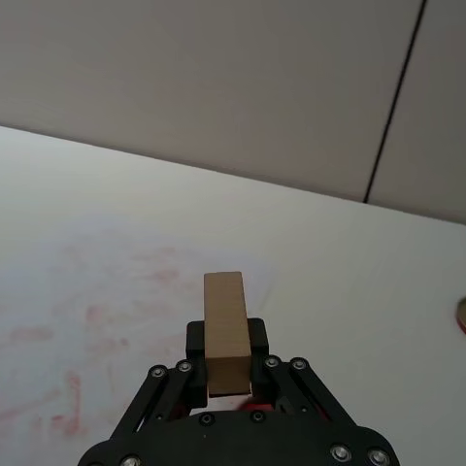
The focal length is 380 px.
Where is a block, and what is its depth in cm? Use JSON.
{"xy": [226, 325], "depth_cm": 16.2}
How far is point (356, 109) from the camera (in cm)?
39.3
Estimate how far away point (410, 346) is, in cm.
27.3
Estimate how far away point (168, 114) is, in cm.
47.1
